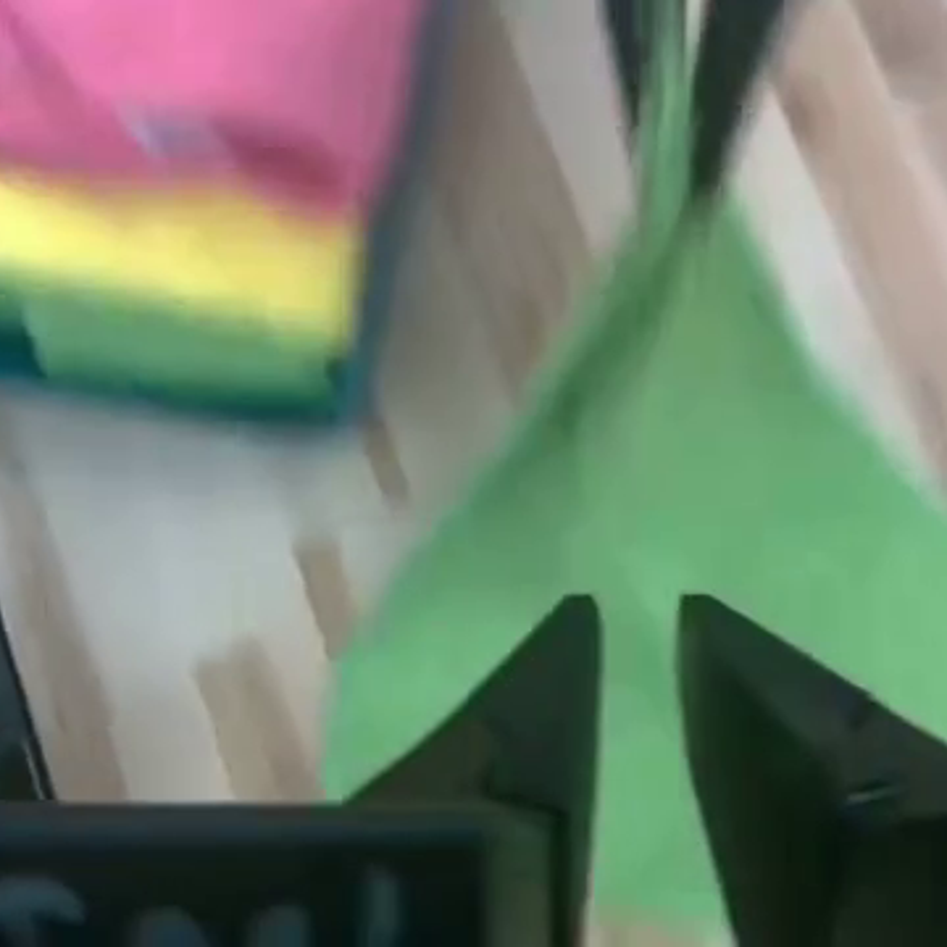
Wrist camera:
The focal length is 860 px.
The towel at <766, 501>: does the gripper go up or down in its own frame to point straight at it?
Down.

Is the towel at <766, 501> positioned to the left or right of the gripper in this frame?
right

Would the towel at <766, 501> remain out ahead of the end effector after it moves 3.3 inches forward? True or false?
True.

